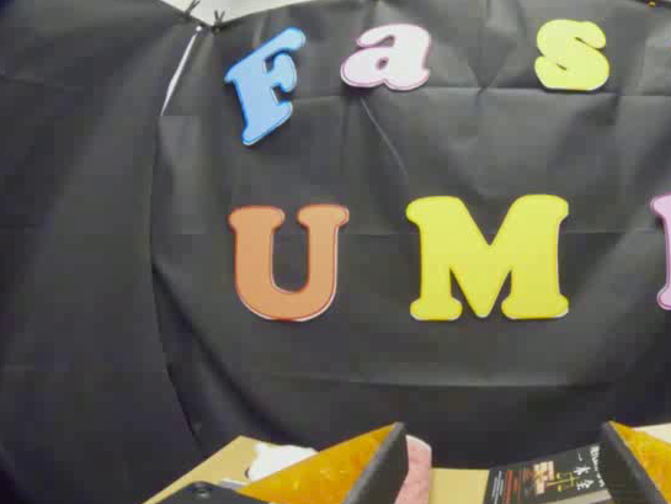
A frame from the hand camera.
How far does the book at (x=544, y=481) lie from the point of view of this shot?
Approx. 49.5 cm.
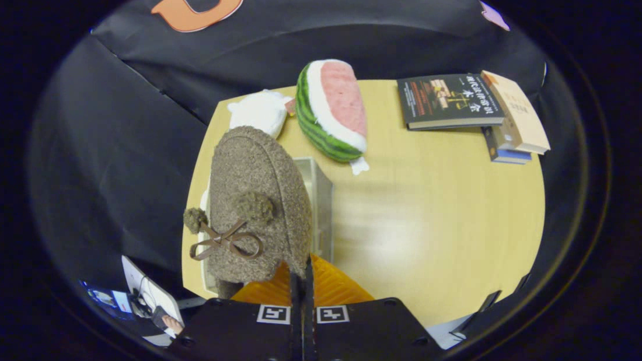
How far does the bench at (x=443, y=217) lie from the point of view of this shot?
Approx. 33.2 cm.
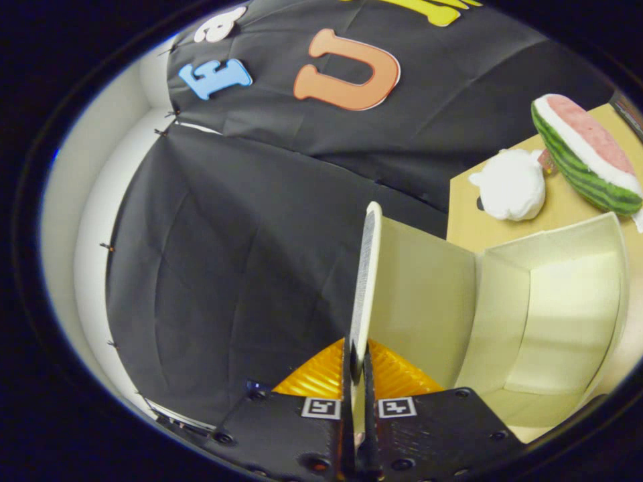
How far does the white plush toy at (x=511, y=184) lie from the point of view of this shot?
Approx. 27.0 cm.
